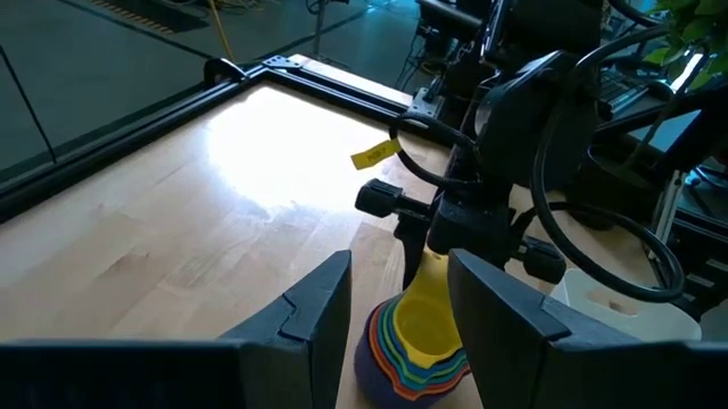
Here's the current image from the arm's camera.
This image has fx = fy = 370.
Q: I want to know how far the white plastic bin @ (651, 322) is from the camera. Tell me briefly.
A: The white plastic bin @ (651, 322) sits about 36.8 centimetres away.
